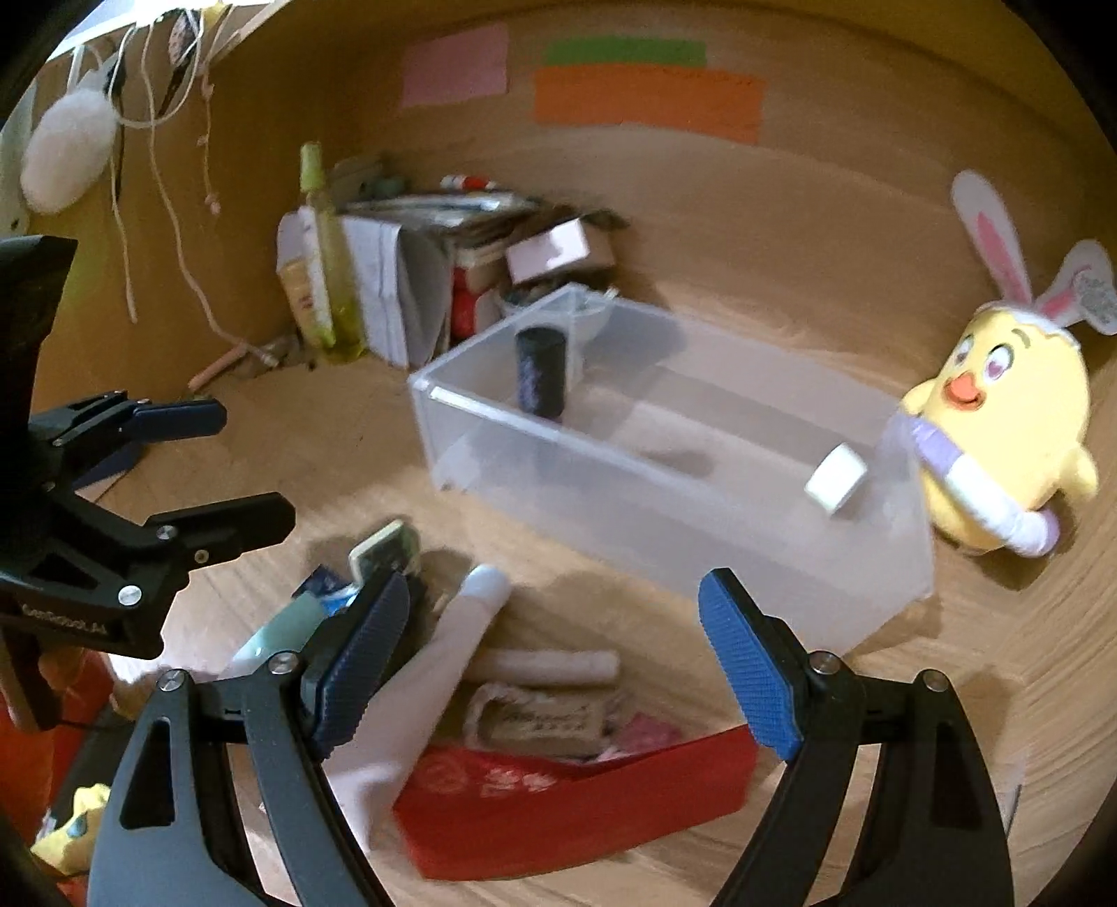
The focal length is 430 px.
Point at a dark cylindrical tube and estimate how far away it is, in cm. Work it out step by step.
Position in the image: (541, 347)
Endpoints: (518, 373), (565, 373)
Size in the image = 565 − 518 = 47 px
Real size ≈ 2.3 cm
Depth = focal length × real size / size in the image = 430 × 2.3 / 47 = 21.0 cm
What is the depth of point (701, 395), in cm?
30.0
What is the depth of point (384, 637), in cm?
9.1
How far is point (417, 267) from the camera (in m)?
0.31
